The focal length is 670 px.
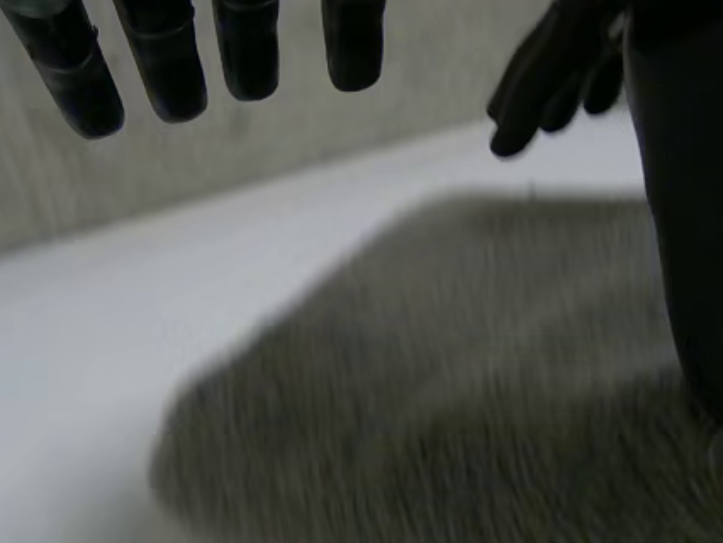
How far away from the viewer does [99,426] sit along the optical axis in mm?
304

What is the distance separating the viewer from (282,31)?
2.423ft

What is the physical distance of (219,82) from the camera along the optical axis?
2.319 feet

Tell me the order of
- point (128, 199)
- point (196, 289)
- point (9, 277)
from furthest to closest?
1. point (128, 199)
2. point (9, 277)
3. point (196, 289)

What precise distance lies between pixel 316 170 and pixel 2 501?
0.556 m

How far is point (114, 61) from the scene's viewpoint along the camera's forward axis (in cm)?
64.4

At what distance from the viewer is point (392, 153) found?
79.5cm

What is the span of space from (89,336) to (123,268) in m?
0.128

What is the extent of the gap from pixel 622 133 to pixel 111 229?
55.5 centimetres

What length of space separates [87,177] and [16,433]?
39.0cm

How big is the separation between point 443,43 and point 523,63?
2.176ft

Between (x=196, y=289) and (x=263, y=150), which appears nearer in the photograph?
(x=196, y=289)

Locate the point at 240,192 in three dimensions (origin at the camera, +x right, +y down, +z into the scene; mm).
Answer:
(-131, -85, 729)

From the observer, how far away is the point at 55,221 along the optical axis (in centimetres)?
63.9

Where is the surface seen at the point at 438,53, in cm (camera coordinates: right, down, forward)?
(10.0, -28.2, 87.3)

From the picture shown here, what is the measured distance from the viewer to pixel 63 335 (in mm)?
402

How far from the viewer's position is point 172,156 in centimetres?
69.4

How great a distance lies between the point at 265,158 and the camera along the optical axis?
2.478 ft

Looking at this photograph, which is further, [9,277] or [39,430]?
[9,277]

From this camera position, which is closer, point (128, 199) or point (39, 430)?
point (39, 430)

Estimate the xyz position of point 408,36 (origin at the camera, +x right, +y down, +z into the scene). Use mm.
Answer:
(58, -291, 839)

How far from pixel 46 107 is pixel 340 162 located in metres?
0.319

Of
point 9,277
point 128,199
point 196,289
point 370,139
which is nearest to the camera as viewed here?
point 196,289
